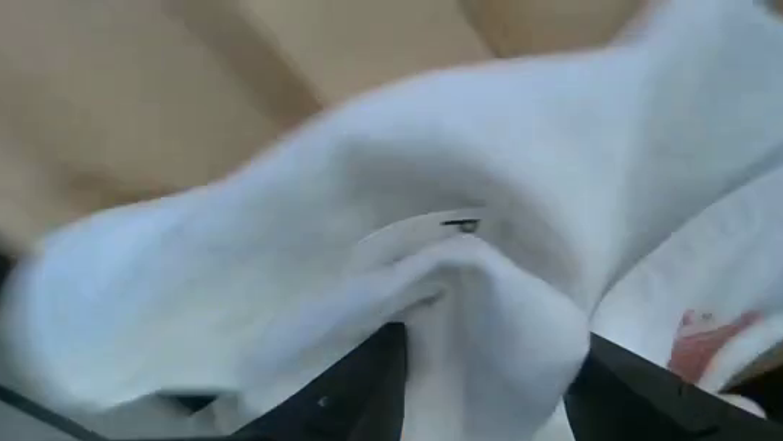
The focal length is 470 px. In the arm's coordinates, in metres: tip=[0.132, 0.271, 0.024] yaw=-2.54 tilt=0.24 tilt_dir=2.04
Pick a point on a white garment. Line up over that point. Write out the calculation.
White garment: pixel (454, 218)
Spot straight below the gripper: (493, 343)
Offset right in the image ≈ -0.010 m
Offset up in the image ≈ 0.025 m
Image right, in the arm's axes = (cos(yaw), sin(yaw)) = (cos(-2.54), sin(-2.54)) = (-0.824, -0.566)
Image up, in the arm's axes = (-sin(yaw), cos(yaw)) = (0.566, -0.824)
Move = offset right * image right + offset up * image up = -0.010 * (-0.824, -0.566) + 0.025 * (0.566, -0.824) = (0.022, -0.015) m
Goal = tip + move = (0.132, 0.271) + (0.022, -0.015) = (0.154, 0.256) m
Distance to move = sqrt(0.022^2 + (-0.015)^2) = 0.027 m
Lined up before the move (within 0.02 m)? 0.027 >= 0.02, so no
